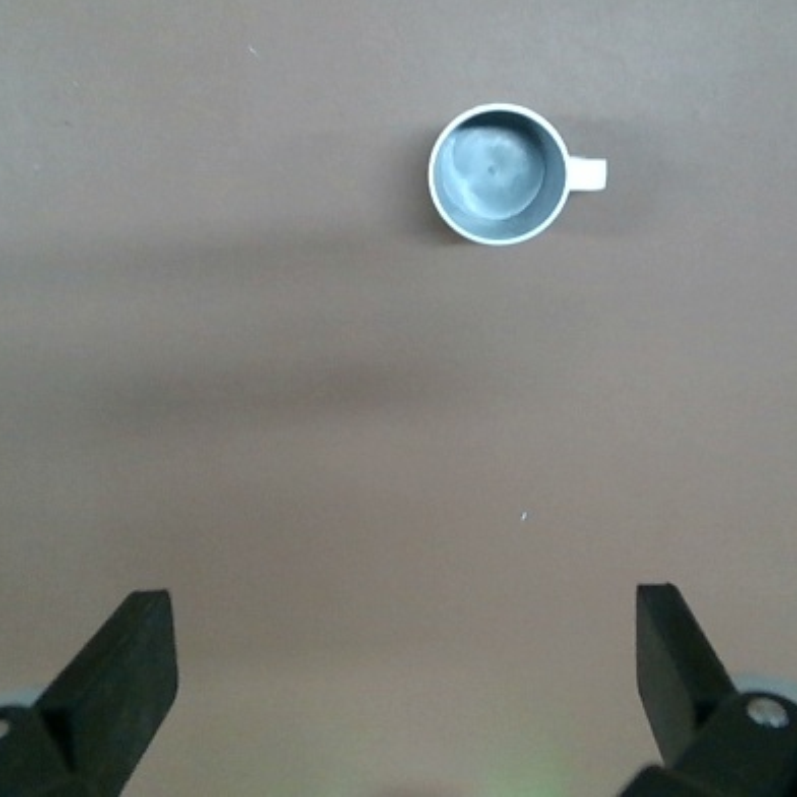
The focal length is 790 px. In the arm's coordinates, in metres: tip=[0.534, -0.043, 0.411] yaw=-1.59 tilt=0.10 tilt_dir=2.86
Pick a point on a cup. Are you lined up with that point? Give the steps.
Cup: pixel (503, 167)
Spot straight below the gripper: (454, 275)
Gap right in the image ≈ 0.036 m
Gap up in the image ≈ 0.078 m
Image right, in the arm's axes = (cos(yaw), sin(yaw)) = (cos(-1.59), sin(-1.59)) = (-0.019, -1.000)
Image up, in the arm's axes = (-sin(yaw), cos(yaw)) = (1.000, -0.019)
Move = gap right * image right + gap up * image up = 0.036 * (-0.019, -1.000) + 0.078 * (1.000, -0.019) = (0.077, -0.037) m
Target = tip + move = (0.534, -0.043) + (0.077, -0.037) = (0.611, -0.080) m
Distance to move = sqrt(0.077^2 + (-0.037)^2) = 0.085 m
Lined up (within 0.02 m)? 0.085 >= 0.02, so no
